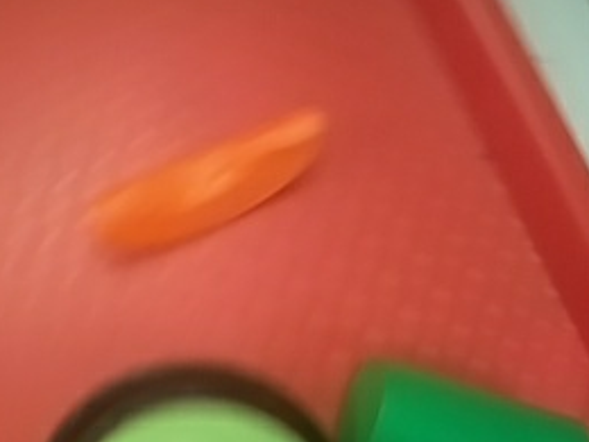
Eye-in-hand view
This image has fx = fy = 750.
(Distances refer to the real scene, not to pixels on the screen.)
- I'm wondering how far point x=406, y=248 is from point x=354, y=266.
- about 1.6 centimeters
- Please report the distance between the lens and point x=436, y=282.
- about 22.1 centimeters
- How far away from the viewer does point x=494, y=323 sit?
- about 22.2 centimeters
